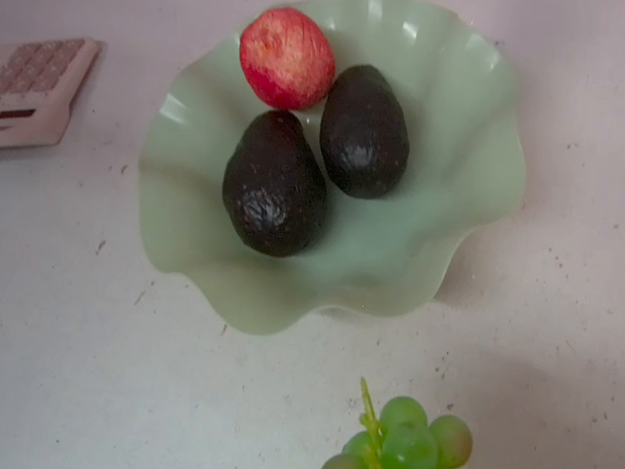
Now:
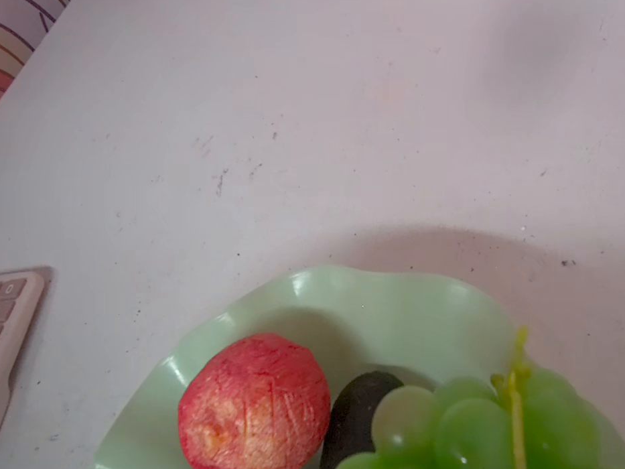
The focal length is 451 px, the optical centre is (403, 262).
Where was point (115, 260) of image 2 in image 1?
[158, 36]
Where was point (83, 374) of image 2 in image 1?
[132, 104]
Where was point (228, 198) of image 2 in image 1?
out of view
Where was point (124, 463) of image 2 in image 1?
[190, 98]
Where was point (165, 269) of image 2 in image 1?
[201, 41]
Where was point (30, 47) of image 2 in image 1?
out of view
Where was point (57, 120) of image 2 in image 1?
out of view
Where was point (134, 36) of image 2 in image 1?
out of view
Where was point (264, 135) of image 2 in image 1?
out of view
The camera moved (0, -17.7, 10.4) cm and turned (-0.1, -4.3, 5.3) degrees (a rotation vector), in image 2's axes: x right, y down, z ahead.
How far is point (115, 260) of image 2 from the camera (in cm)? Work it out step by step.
In image 1: (158, 36)
Lens distortion: small, but non-square pixels can throw off triangulation
Depth ~ 33.3 cm
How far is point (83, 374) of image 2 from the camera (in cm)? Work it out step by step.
In image 1: (132, 104)
Lens distortion: small, but non-square pixels can throw off triangulation
Depth ~ 30.0 cm
